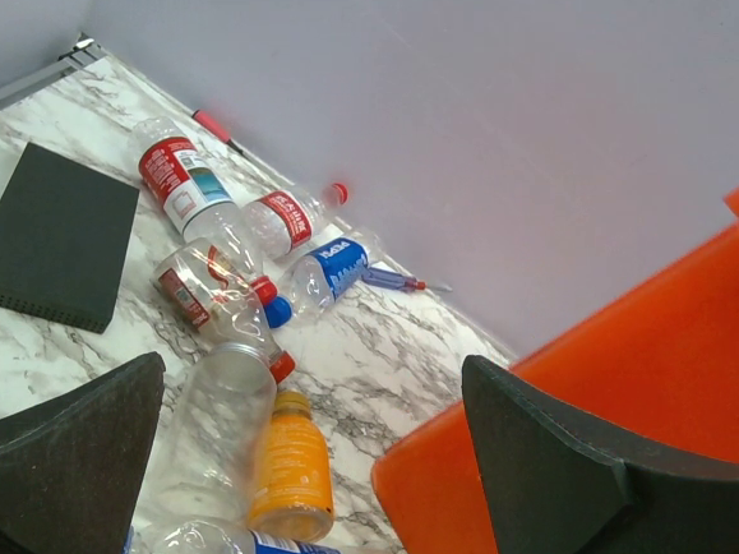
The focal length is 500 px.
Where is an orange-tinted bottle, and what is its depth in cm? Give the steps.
Position in the image: (292, 507)
Opposite edges: (262, 458), (330, 473)
Apparent size = sqrt((330 - 262)^2 + (473 - 458)^2) = 70 px
Actual size ≈ 5.3 cm
Distance = focal length * actual size / apparent size = 500 * 5.3 / 70 = 37.9 cm
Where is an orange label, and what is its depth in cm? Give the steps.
Position in the image: (295, 470)
Opposite edges: (261, 467), (328, 464)
Apparent size = sqrt((328 - 261)^2 + (467 - 464)^2) = 67 px
Actual size ≈ 5.3 cm
Distance = focal length * actual size / apparent size = 500 * 5.3 / 67 = 39.6 cm
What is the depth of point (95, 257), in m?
0.409
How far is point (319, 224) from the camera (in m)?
0.651
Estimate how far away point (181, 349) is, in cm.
44.2
